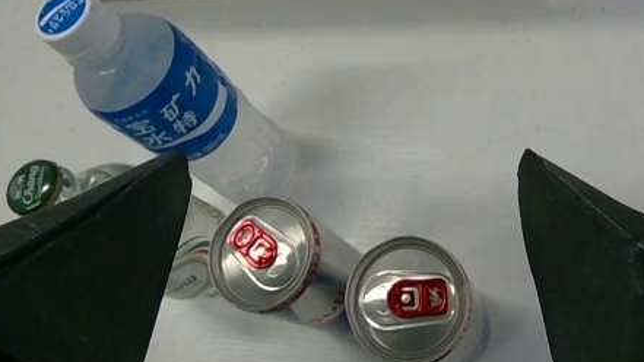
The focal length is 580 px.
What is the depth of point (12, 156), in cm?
49.9
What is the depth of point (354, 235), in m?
0.391
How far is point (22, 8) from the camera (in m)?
0.582
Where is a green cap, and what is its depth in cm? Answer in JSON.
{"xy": [32, 189], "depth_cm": 26.3}
